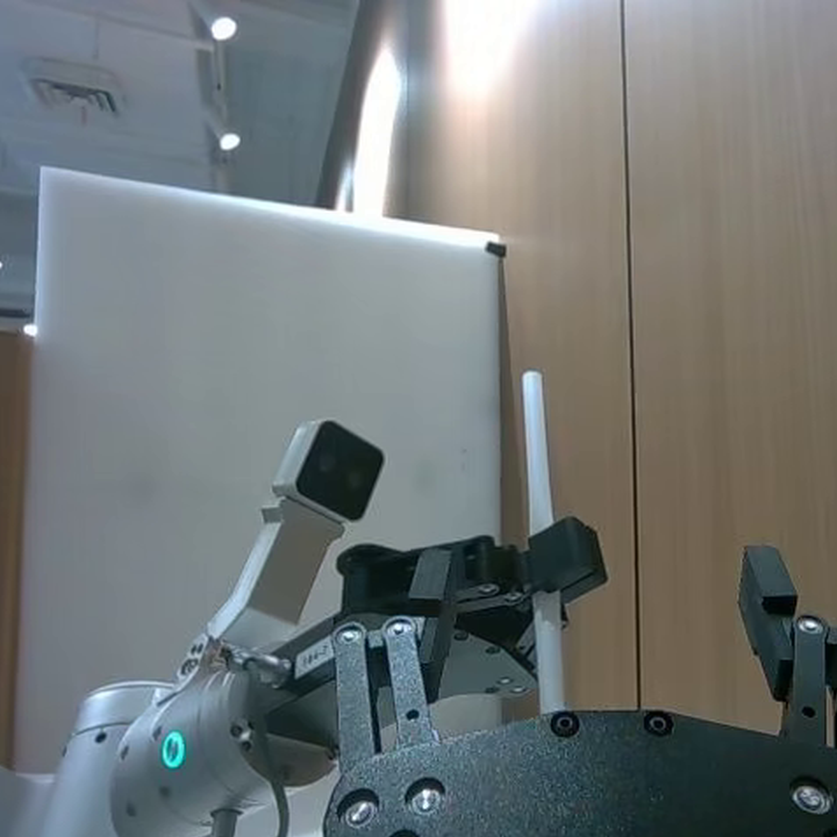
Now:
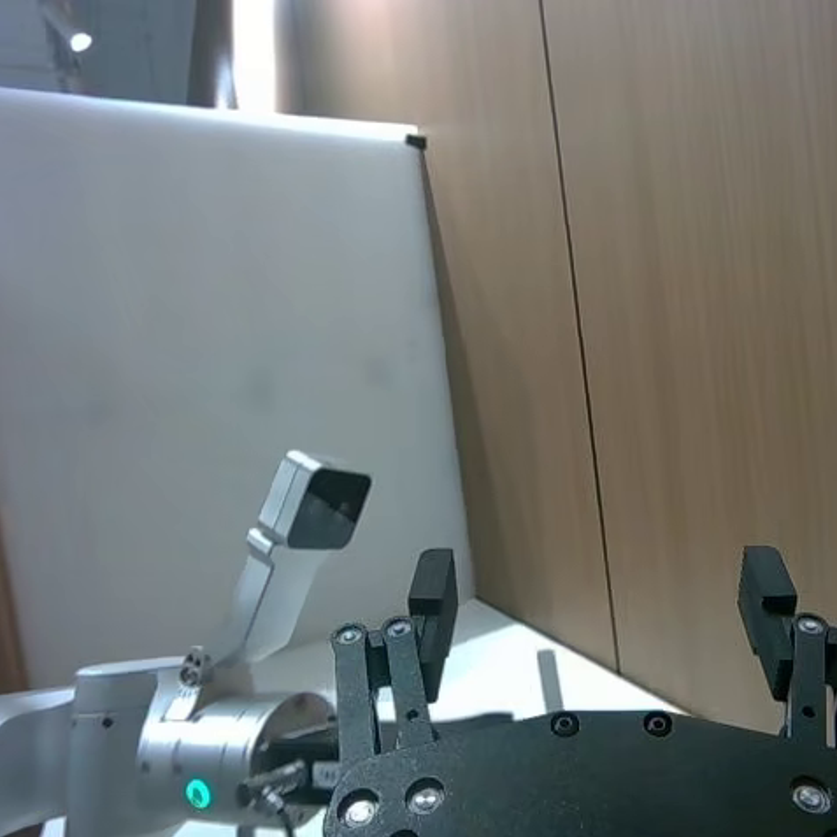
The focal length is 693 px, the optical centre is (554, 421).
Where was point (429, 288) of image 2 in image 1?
[491, 395]
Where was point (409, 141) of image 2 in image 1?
[489, 248]
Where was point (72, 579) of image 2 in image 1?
[79, 664]
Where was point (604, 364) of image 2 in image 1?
[658, 500]
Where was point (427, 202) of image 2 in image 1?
[500, 309]
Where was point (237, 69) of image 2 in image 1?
[356, 174]
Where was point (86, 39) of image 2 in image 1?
[235, 139]
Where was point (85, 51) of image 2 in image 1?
[233, 150]
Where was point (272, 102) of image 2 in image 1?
[381, 206]
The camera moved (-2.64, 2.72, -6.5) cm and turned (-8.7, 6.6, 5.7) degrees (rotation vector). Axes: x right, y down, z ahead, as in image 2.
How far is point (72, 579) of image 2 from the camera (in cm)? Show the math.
Same point in image 1: (79, 664)
Lens distortion: small
Corrected for the turn = (79, 664) rotated by (8.7, -6.6, -5.7) degrees = (2, 618)
Parallax in x = 2 - 72 = -70 px
Pixels from centre = 2 - 554 = -552 px
Depth = (focal length * move right - pixels from centre * move ahead) / parallax = (693 * (-2.64) - (-552) * (-6.5)) / (-70) = (-1829.52 - 3588) / (-70) = -5417.52 / (-70) = 77.4 cm
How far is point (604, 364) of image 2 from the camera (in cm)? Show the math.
Same point in image 1: (658, 500)
Lens distortion: small
Corrected for the turn = (658, 500) rotated by (8.7, -6.6, -5.7) degrees = (579, 388)
Parallax in x = 579 - 604 = -25 px
Pixels from centre = 579 - 554 = 25 px
Depth = (focal length * move right - pixels from centre * move ahead) / parallax = (693 * (-2.64) - 25 * (-6.5)) / (-25) = (-1829.52 - (-162.5)) / (-25) = -1667.02 / (-25) = 66.7 cm
